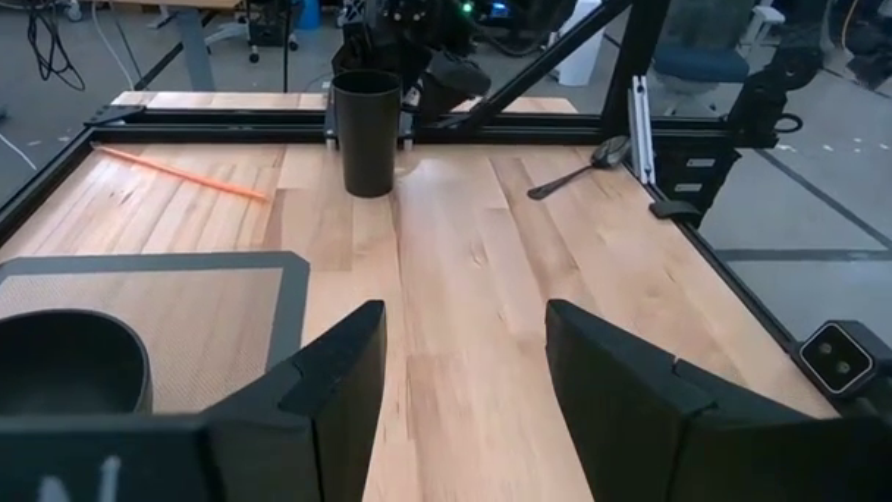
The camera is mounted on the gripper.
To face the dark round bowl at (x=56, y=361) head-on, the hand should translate 25.7 cm left and 12.6 cm down.
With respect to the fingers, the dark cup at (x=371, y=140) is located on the left.
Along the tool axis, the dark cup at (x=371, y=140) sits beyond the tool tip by 43.6 cm.
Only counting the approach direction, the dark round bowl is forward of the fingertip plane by 17.0 cm.
